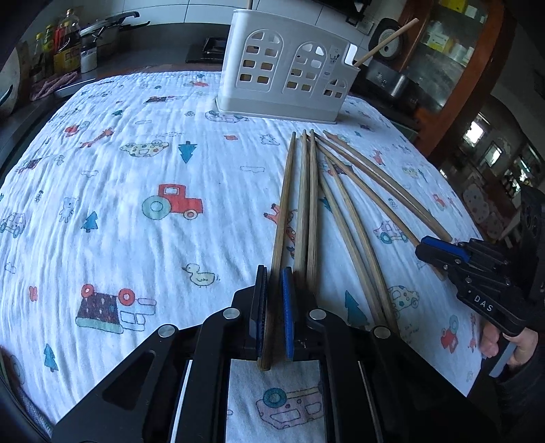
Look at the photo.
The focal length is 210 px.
Prompt: Tell me the distance from the camera to the cartoon-print cloth located at (136, 190). Use centimeters.
Response: About 13.6 cm

Prompt: which is nearer, the surface at (108, 239) or the white slotted utensil holder located at (286, 81)
Response: The surface at (108, 239)

Prompt: How long would a straight line from the white slotted utensil holder located at (286, 81) to the cartoon-print cloth located at (136, 190) be (centimeters)?
Response: About 21.6 cm

Prompt: Estimate the distance that separates the surface at (156, 60) and the surface at (200, 367). Use centimeters.
Response: About 73.8 cm

Prompt: I need to know: is the surface at (273, 305) over 20 cm from the camera? Answer yes or no.
Response: No

Prompt: What's farther from the viewpoint: the surface at (186, 207) or the surface at (193, 60)?
Response: The surface at (193, 60)

Prompt: How far is the surface at (231, 268) from me, looking through this camera (centimeters)?
Response: About 12.4 cm

Prompt: please estimate depth for the surface at (156, 60)
Use centimeters.
Response: About 42.5 cm

